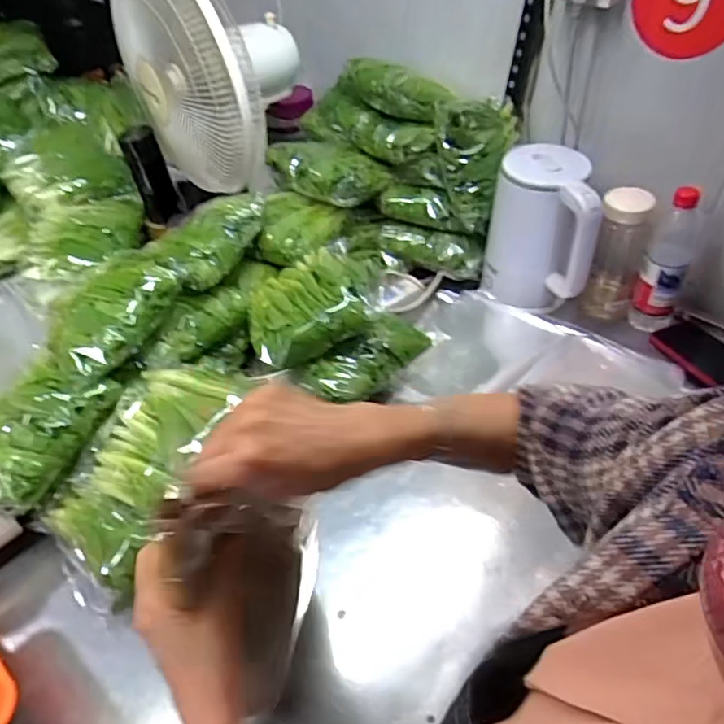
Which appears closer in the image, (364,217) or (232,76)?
(232,76)

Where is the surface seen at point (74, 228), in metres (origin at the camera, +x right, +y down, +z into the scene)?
(-0.523, -0.243, 1.069)

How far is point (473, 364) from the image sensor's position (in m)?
0.90

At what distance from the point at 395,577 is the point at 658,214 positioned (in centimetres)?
60.7

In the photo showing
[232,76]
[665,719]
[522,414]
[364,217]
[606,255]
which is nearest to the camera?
[665,719]

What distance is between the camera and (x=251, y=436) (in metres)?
0.36

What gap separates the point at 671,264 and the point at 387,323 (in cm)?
41.4

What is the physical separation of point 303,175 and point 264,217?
101 mm

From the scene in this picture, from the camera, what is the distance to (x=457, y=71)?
55.21 inches

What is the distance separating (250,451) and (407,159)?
0.73m

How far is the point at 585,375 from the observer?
2.859 feet

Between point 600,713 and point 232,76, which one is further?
point 232,76

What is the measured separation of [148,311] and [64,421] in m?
0.16

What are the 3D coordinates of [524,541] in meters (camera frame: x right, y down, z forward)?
(0.190, 0.210, 0.690)

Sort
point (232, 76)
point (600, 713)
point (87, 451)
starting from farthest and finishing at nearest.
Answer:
point (232, 76) → point (87, 451) → point (600, 713)

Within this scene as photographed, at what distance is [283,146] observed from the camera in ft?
3.22

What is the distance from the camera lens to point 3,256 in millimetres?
1103

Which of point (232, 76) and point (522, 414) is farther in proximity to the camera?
point (232, 76)

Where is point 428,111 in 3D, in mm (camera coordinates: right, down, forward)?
(106, -400, 940)

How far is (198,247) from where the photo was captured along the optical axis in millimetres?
844

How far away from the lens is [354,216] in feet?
3.31

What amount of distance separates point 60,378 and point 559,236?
27.75 inches

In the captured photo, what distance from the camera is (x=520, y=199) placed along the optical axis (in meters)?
0.85
